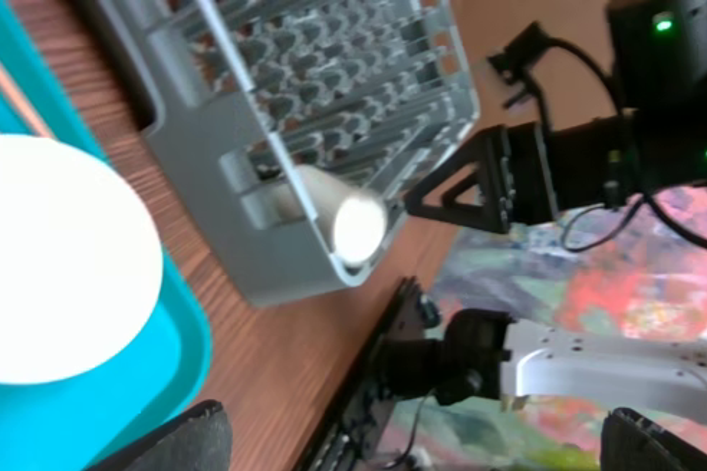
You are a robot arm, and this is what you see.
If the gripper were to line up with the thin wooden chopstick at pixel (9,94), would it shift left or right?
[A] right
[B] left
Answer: [B] left
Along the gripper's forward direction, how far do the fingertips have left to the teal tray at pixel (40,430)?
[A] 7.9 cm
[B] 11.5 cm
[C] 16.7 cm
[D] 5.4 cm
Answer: [B] 11.5 cm
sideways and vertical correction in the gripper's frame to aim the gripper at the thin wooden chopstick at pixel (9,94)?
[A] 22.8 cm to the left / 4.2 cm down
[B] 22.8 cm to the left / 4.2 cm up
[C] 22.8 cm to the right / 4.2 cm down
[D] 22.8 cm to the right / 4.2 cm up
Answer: [B] 22.8 cm to the left / 4.2 cm up
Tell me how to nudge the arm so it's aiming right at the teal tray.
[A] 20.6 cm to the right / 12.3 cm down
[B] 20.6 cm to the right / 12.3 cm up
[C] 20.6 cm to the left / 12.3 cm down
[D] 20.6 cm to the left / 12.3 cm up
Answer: [C] 20.6 cm to the left / 12.3 cm down
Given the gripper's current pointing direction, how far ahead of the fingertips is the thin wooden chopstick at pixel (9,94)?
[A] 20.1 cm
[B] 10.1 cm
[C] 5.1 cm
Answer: [A] 20.1 cm
